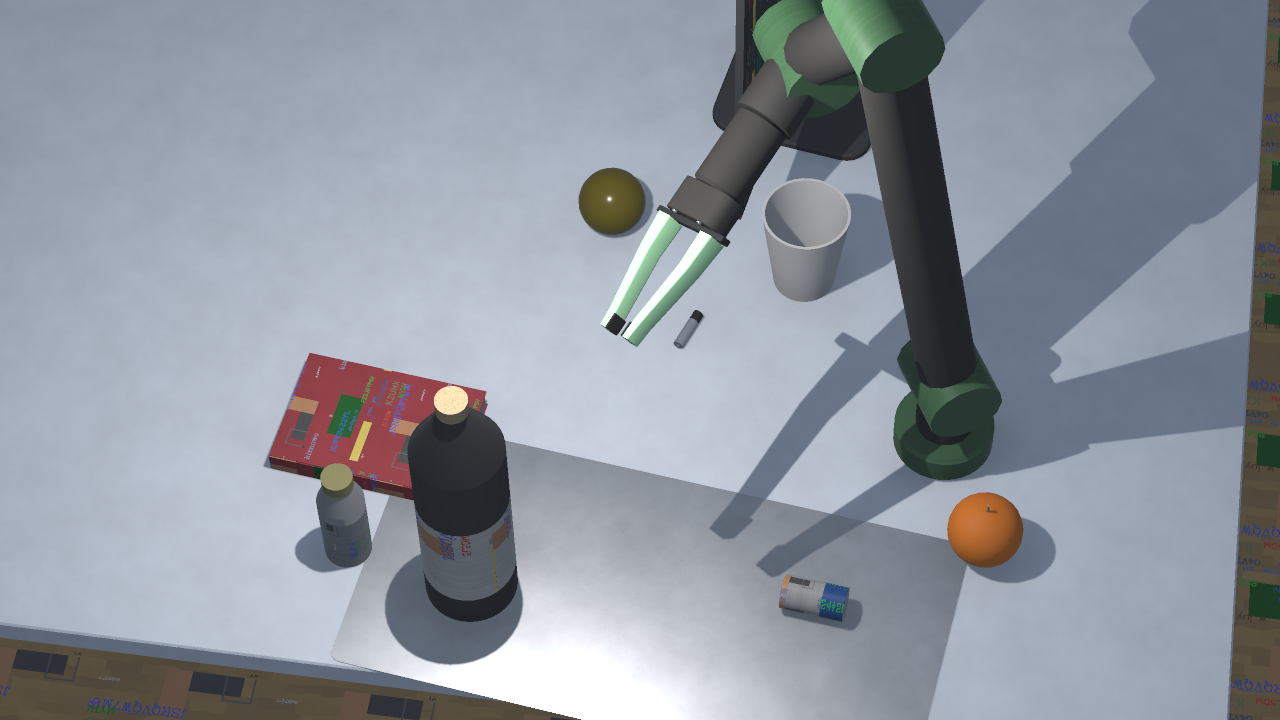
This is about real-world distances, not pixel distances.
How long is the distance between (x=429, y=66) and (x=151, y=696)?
83.5 centimetres

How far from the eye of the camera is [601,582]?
10.138 ft

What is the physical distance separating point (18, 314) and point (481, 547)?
0.616 meters

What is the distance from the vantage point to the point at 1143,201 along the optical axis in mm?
3338

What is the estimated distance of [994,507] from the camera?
3054 millimetres

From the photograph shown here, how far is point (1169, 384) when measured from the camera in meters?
3.209

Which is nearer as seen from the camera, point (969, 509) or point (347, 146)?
point (969, 509)

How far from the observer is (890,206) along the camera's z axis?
2.800 metres

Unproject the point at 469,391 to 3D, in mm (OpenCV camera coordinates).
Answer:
(-167, 31, 3189)

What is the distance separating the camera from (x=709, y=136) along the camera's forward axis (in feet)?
11.137

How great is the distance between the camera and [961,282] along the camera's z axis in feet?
9.622

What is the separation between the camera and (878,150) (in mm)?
2729

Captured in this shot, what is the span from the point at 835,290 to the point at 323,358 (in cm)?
51.9

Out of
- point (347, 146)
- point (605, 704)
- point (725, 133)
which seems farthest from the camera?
point (347, 146)

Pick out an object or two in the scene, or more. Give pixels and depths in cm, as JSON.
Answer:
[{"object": "cup", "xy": [805, 236], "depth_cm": 328.4}, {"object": "book", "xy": [357, 422], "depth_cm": 317.1}]

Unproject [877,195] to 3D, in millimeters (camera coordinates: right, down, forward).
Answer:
(245, -169, 3347)

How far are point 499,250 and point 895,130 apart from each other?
725mm

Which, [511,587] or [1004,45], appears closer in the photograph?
[511,587]
